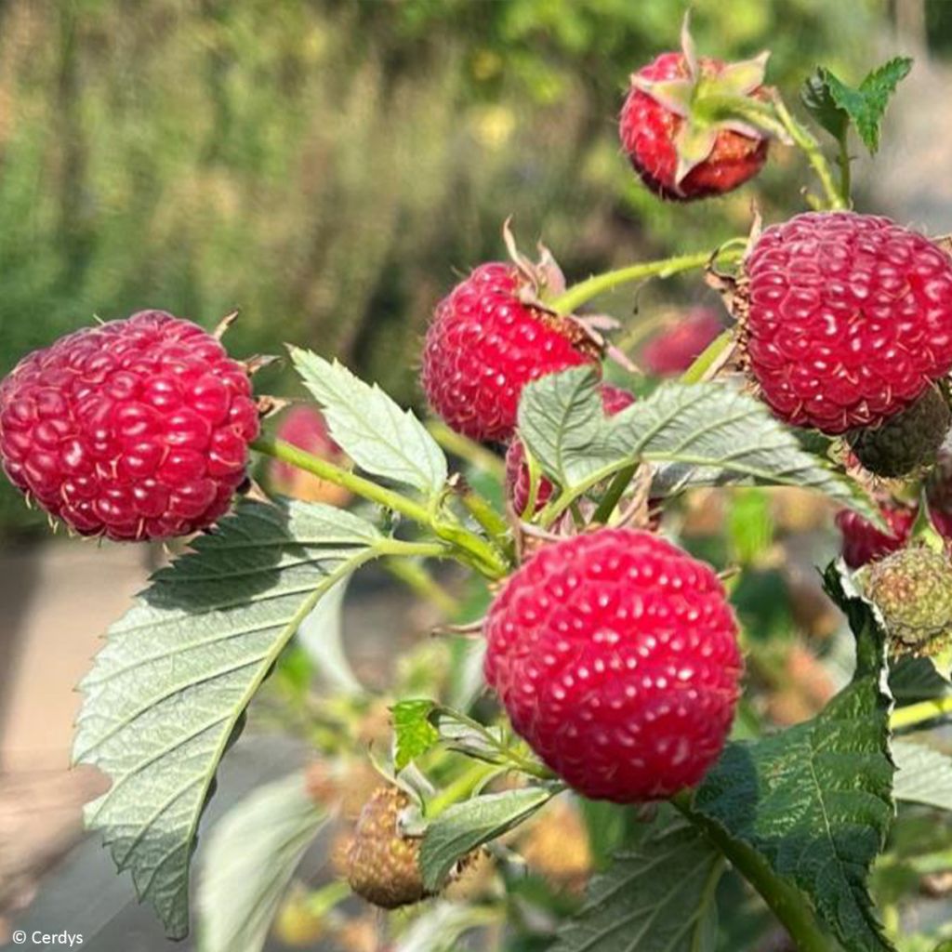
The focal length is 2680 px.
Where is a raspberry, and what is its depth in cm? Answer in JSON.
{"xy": [616, 662], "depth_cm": 20.6}
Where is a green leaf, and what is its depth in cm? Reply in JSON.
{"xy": [199, 678], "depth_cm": 23.4}
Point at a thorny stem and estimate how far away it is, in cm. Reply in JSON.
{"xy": [392, 502], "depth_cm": 22.6}
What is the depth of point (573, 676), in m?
0.206
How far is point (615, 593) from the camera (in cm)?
20.8
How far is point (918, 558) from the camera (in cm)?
24.1
